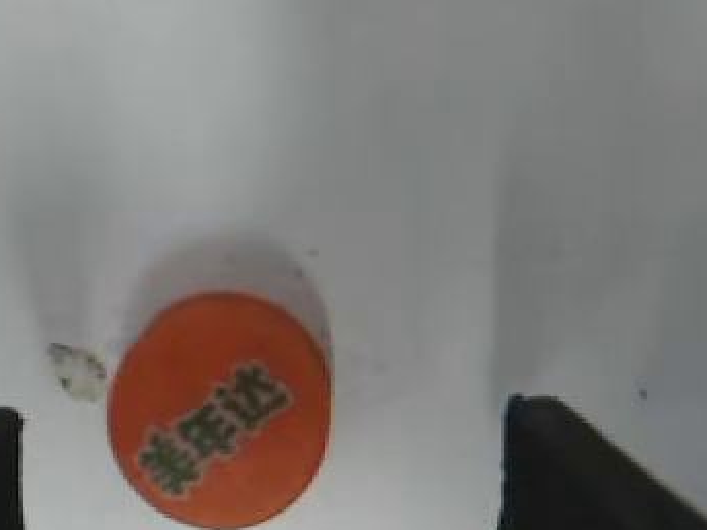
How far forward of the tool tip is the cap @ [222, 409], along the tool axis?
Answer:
7 mm
